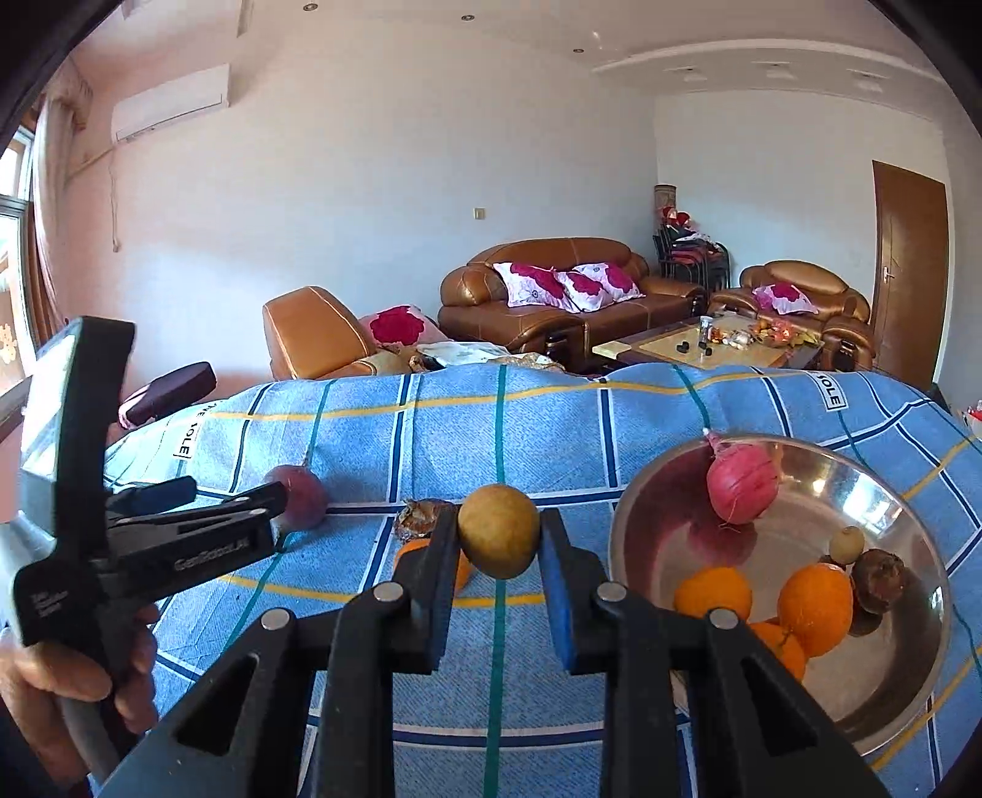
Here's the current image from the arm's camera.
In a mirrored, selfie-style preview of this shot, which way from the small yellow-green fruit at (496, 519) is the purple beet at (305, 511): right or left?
Right

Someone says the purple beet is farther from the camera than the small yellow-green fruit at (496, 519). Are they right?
Yes

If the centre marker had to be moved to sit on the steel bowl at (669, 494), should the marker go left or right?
Right

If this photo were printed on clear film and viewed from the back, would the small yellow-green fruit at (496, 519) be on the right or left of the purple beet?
Left

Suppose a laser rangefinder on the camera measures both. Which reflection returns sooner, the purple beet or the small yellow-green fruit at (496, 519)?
The small yellow-green fruit

